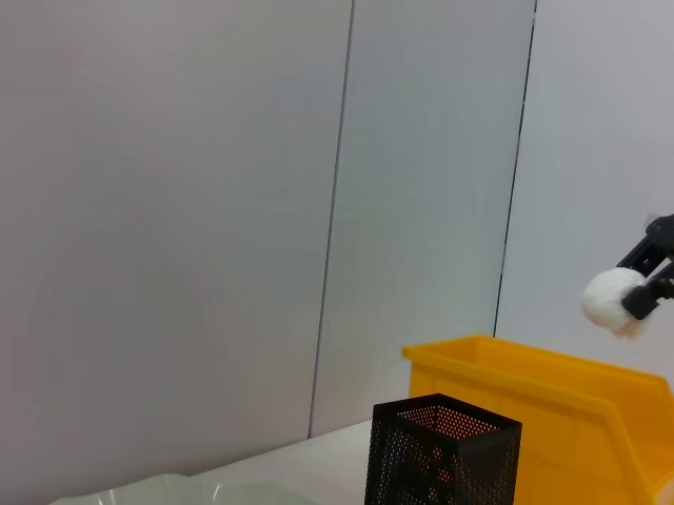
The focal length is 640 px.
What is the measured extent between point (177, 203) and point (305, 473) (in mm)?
267

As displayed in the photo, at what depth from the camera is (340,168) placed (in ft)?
2.14

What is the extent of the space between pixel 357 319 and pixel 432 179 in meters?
0.20

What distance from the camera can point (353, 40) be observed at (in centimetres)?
64.1

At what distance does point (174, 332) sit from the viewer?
0.53 m

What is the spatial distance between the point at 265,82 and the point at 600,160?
530 millimetres

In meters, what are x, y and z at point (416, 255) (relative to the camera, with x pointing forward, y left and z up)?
(0.776, -0.105, 0.001)

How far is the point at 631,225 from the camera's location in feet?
2.82

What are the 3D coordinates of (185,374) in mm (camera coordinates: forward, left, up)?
(540, 121, -100)

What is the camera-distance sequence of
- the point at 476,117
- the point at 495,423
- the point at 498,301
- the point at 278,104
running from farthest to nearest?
the point at 498,301 > the point at 476,117 > the point at 278,104 > the point at 495,423

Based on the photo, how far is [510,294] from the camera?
3.137 ft

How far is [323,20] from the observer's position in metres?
0.61

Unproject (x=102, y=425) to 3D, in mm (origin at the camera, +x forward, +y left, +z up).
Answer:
(491, 172, -129)

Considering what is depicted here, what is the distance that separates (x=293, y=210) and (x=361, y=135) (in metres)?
0.12

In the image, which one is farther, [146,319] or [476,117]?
[476,117]

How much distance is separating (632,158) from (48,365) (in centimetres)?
75.0

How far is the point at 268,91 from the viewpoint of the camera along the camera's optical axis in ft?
1.86

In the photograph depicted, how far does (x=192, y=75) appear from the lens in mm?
506

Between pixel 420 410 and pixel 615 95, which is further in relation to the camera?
pixel 615 95

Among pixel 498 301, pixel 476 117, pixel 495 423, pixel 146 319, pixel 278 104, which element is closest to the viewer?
pixel 495 423

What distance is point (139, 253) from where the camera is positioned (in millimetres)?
493

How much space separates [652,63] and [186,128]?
0.65m
